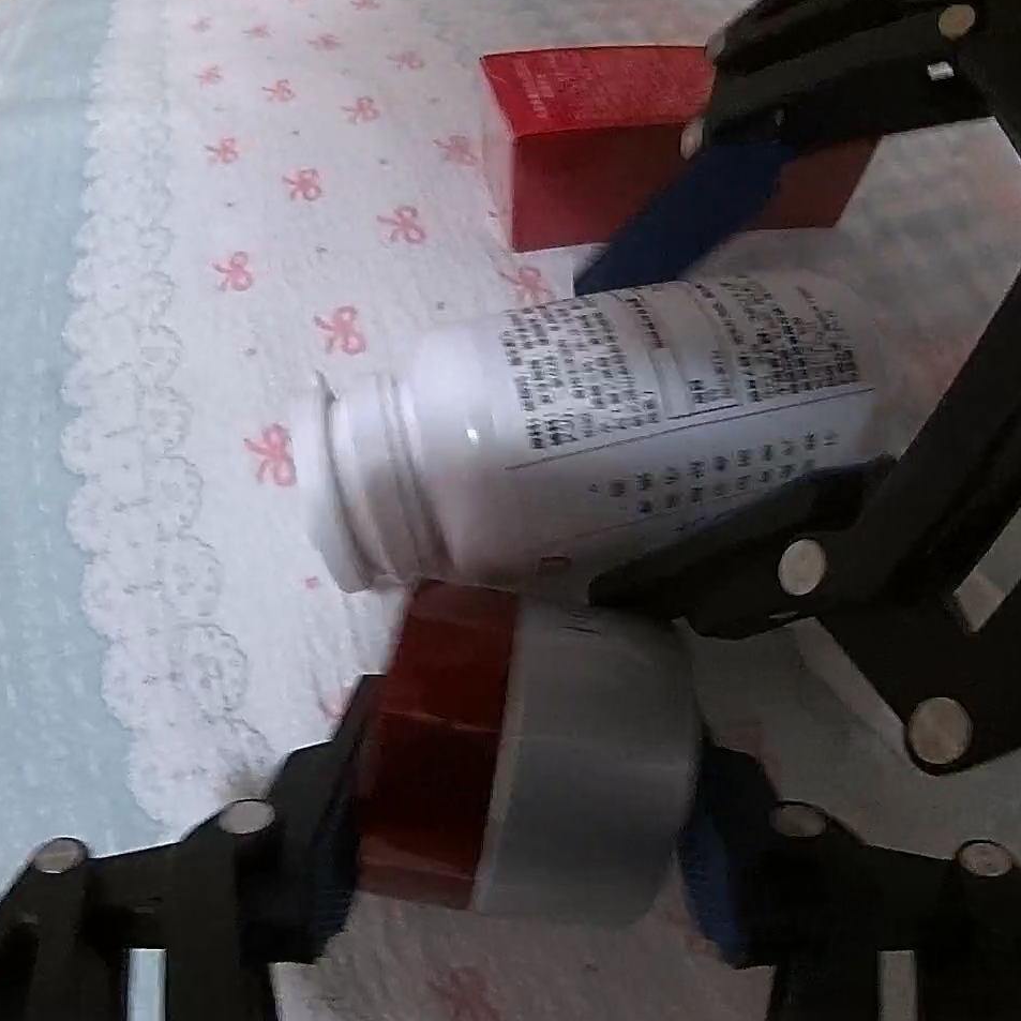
the small red box/the small white bottle closer to camera	small white bottle
direct distance the small red box at 580,131–the small white bottle at 568,435 (millimeters)	76
the small white bottle grasp width (millimeters)	43
